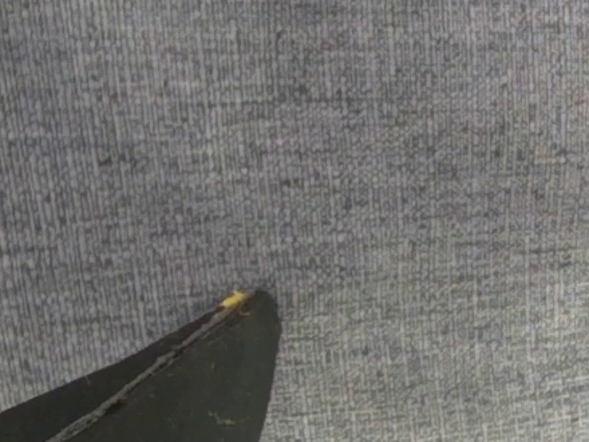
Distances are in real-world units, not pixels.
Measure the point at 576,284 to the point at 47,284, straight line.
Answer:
9.6 centimeters.
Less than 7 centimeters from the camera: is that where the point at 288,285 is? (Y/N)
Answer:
N.
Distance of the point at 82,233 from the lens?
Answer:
15.0 centimeters.
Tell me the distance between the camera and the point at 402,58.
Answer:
15.0 centimeters.
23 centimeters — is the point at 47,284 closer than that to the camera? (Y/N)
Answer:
Y.
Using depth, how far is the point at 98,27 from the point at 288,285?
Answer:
5.2 centimeters.
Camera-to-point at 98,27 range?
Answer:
14.2 centimeters.
